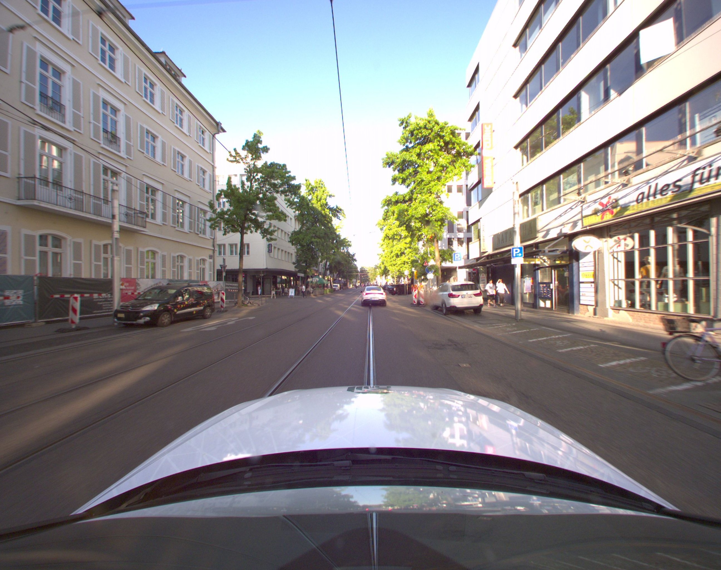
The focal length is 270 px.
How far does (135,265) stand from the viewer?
53.1 feet

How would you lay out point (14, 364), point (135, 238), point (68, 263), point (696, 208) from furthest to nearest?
point (135, 238) → point (68, 263) → point (696, 208) → point (14, 364)

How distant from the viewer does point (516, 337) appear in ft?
25.9

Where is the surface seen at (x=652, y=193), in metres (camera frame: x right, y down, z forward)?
(8.92, -2.77, 8.39)

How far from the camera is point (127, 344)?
774 centimetres

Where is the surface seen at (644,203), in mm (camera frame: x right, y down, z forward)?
(8919, -2522, 8628)

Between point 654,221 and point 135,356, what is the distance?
17.1 meters

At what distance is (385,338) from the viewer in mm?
7839

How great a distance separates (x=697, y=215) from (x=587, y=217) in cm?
329

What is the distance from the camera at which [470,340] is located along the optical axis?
24.5ft

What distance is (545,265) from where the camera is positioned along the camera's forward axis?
1432 centimetres

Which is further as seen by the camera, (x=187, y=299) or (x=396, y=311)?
(x=396, y=311)

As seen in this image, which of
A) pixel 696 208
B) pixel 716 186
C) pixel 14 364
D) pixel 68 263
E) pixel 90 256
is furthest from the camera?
pixel 90 256

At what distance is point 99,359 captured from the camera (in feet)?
19.6

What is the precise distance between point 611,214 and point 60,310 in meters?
22.3

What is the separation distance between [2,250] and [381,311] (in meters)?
16.0

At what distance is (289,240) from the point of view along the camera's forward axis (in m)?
46.9

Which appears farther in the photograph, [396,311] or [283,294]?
[283,294]

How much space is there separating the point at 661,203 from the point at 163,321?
710 inches

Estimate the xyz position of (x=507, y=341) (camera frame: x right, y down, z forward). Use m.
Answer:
(3.87, 1.57, 7.33)

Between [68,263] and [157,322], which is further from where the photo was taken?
[68,263]

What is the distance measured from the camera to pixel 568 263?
41.3 ft

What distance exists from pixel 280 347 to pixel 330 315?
6944mm
